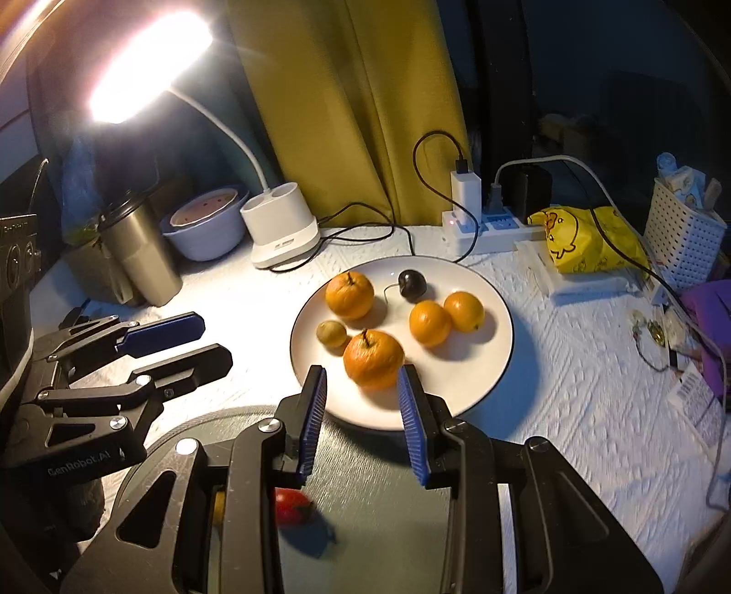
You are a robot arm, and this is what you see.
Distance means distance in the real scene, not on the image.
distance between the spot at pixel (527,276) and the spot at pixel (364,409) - 21.7 centimeters
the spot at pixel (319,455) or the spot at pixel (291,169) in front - the spot at pixel (319,455)
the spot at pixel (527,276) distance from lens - 26.4 centimeters
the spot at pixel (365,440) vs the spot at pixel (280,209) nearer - the spot at pixel (365,440)
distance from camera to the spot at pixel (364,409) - 19.0 centimeters
